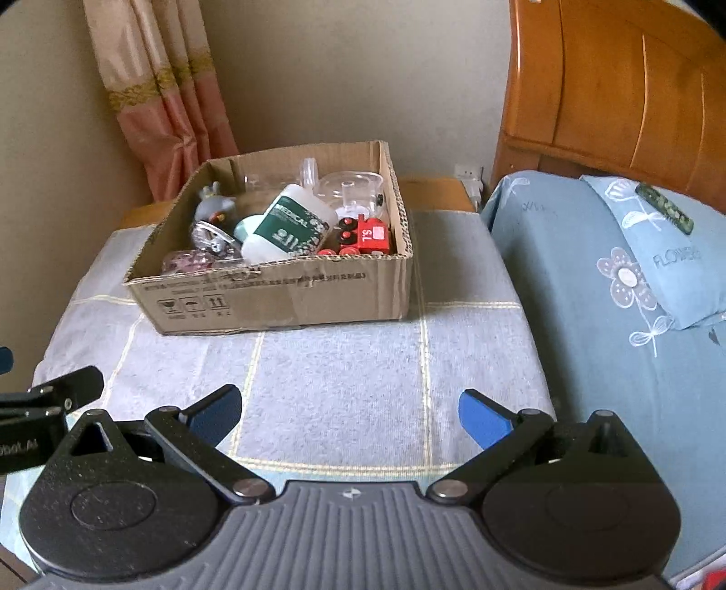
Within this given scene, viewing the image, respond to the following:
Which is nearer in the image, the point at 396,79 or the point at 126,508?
the point at 126,508

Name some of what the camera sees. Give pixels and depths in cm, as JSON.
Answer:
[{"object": "cardboard box", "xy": [291, 291], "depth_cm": 26.7}, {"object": "red toy train", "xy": [368, 236], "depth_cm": 31.4}, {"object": "blue floral sheet", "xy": [590, 295], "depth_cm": 44.7}]

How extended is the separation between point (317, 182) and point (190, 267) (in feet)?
0.57

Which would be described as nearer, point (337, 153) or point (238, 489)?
point (238, 489)

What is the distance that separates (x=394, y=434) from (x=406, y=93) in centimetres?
85.5

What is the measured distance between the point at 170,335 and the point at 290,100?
2.581 feet

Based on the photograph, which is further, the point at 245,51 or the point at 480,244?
the point at 245,51

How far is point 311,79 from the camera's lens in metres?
0.75

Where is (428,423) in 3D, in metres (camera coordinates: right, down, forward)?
(0.059, 0.085, 0.245)

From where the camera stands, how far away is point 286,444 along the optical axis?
24.0 centimetres

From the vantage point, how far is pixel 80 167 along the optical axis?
487 mm

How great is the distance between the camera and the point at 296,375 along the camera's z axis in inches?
10.95

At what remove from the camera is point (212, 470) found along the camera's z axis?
0.200 feet

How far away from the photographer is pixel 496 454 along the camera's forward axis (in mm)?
67

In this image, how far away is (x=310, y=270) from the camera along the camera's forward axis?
9.92 inches

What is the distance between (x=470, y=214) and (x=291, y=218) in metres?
0.24

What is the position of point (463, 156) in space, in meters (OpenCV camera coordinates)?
(0.329, -0.453, 0.879)

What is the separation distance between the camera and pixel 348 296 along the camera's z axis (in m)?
0.28
